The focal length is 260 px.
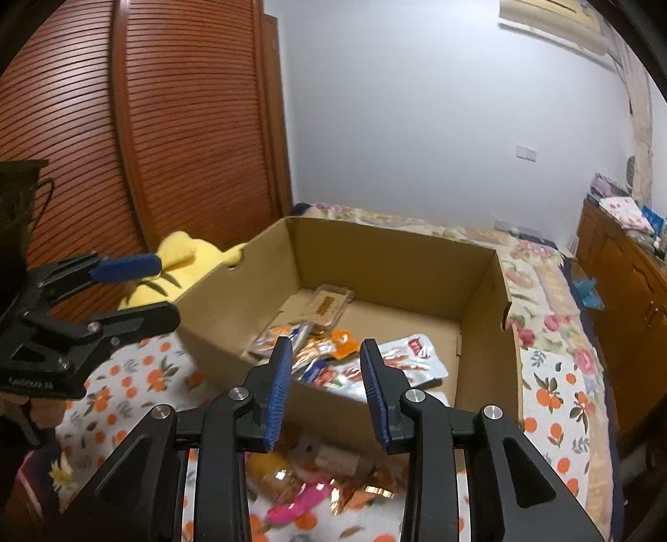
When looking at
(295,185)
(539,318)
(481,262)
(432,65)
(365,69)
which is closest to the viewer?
(481,262)

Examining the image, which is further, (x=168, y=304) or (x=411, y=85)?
(x=411, y=85)

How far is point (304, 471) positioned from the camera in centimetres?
19.4

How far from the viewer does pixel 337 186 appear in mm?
2196

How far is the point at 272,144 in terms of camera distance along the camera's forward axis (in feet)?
3.819

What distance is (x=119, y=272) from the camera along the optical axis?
151mm

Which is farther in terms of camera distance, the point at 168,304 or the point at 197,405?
the point at 197,405

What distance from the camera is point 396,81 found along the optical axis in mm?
1518

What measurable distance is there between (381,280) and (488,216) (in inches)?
73.67

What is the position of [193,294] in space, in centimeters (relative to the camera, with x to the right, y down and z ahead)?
(-14.5, 2.4, 24.7)

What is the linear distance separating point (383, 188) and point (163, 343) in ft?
6.547

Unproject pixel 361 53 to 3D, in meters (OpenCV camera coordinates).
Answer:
(0.226, -1.641, 1.472)

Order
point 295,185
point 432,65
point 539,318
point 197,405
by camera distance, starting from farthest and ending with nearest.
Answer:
point 295,185, point 432,65, point 539,318, point 197,405

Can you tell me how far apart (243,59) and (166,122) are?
19.83 inches

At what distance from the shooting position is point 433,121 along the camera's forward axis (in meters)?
1.586

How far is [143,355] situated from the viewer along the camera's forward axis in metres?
0.309

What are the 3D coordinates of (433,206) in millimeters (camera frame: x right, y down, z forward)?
(798, -510, 1945)

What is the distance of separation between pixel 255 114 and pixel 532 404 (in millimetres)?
1336

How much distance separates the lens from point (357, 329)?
358 mm

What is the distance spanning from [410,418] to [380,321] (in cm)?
30.7

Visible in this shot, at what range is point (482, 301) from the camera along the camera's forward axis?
0.282 metres

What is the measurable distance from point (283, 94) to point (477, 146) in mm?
1633

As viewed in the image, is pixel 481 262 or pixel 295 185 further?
pixel 295 185
